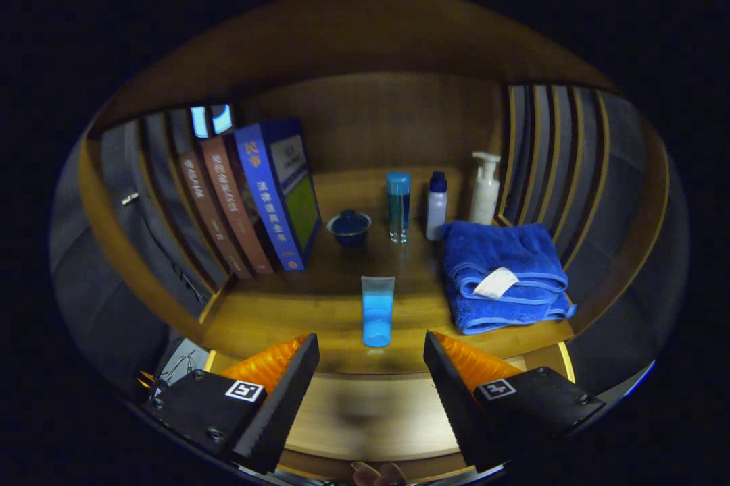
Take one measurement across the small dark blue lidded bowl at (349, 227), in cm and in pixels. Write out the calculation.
Actual size: about 6.5 cm
Edge pixels: (330, 220), (366, 235)
Size in pixels = sqrt((366 - 330)^2 + (235 - 220)^2) = 39 px
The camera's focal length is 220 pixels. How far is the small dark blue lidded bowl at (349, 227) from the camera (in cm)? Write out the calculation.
Depth = focal length * actual size / size in pixels = 220 * 6.5 / 39 = 36.7 cm
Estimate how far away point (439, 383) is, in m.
0.097
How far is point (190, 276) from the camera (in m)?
0.238
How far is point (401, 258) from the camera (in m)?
0.349
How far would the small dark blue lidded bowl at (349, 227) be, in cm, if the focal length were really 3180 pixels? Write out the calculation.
Depth = focal length * actual size / size in pixels = 3180 * 6.5 / 39 = 530.0 cm
